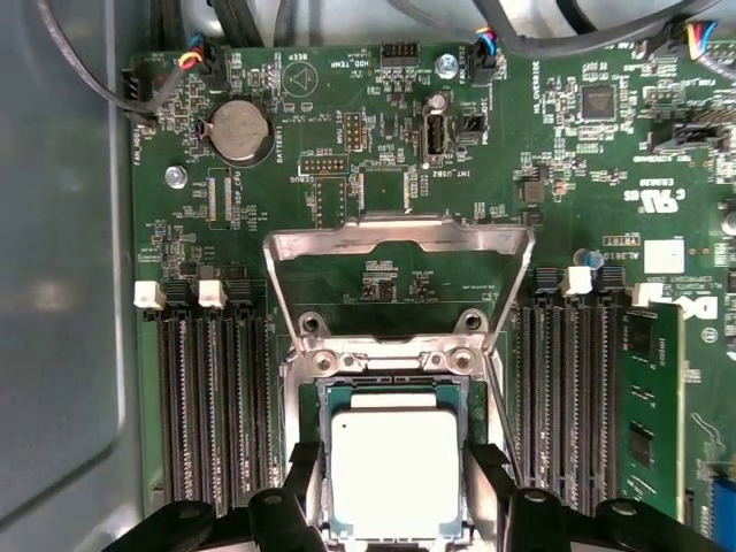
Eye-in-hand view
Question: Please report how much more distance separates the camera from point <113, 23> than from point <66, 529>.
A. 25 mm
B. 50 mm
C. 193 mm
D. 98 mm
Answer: A. 25 mm

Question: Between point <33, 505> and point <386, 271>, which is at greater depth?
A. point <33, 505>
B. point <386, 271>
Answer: B. point <386, 271>

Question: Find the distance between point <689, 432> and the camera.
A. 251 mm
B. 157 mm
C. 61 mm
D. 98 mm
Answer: B. 157 mm

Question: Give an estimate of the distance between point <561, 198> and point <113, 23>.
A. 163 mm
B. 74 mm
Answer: A. 163 mm

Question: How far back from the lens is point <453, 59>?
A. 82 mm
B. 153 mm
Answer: B. 153 mm

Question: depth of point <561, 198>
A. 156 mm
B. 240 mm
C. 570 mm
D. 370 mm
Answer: A. 156 mm

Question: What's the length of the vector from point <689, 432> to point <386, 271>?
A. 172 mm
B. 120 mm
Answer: B. 120 mm

